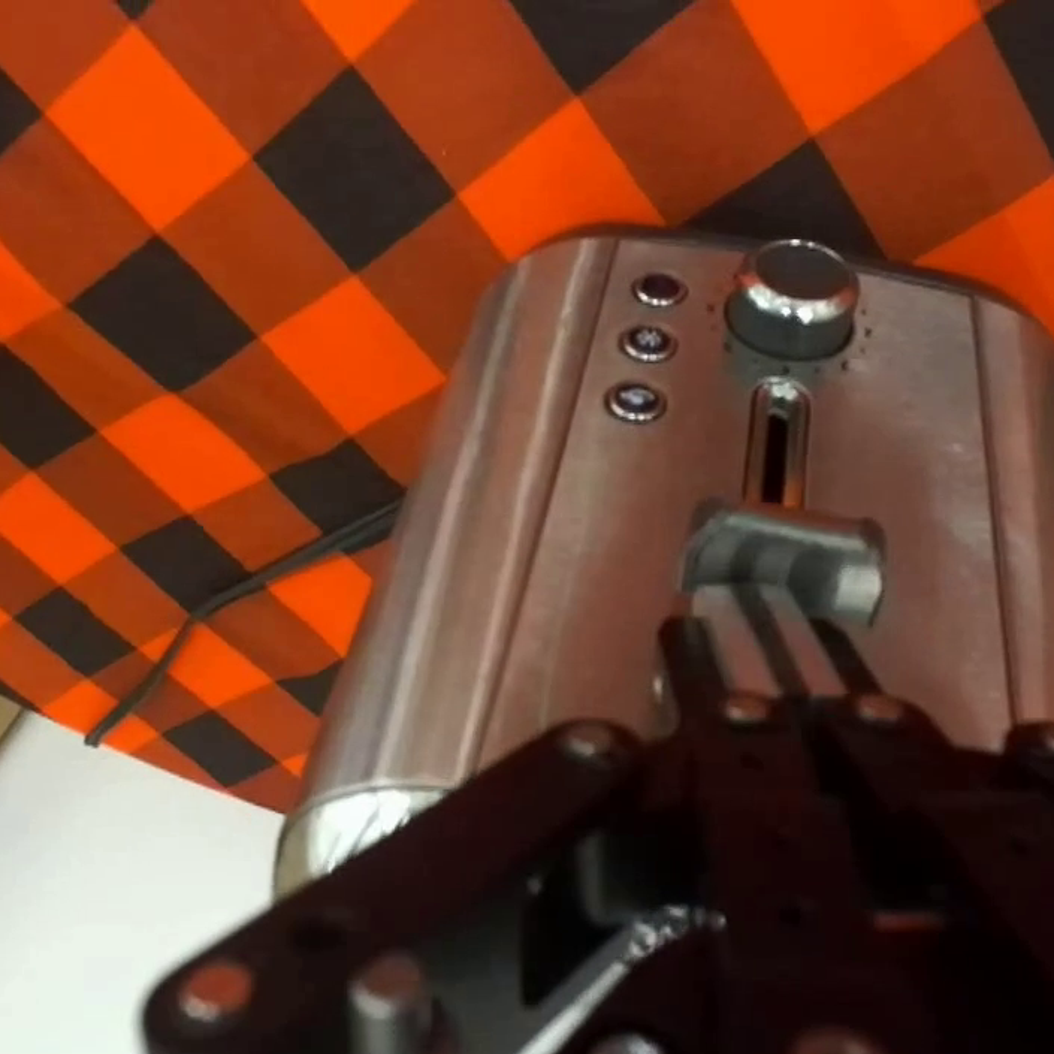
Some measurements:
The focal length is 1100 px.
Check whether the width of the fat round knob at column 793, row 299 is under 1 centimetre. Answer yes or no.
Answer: No
